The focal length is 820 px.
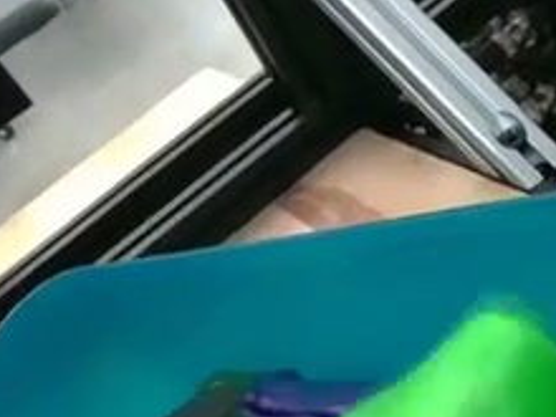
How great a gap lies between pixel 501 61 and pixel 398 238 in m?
0.21

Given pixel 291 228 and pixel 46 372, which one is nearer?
pixel 46 372

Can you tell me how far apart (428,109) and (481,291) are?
0.11 meters

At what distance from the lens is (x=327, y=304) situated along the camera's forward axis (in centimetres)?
22.7

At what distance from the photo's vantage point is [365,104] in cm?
35.4

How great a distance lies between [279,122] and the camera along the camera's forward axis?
366 mm

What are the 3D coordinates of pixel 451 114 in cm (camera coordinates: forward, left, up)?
(28.9, -6.2, 3.3)

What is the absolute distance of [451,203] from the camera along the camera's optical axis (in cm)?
31.0

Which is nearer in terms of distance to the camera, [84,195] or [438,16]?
[438,16]

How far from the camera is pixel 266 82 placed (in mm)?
373

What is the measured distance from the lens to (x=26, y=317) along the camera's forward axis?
0.25m

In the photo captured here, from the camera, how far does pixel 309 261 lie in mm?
221

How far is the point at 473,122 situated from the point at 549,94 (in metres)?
0.14

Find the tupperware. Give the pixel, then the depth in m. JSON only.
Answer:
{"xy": [309, 309], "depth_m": 0.231}

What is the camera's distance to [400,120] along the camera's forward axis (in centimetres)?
35.5

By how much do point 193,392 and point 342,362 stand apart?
0.06m

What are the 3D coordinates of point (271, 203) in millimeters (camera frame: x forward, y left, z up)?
(358, 2, 2)

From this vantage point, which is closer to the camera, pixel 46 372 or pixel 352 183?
pixel 46 372
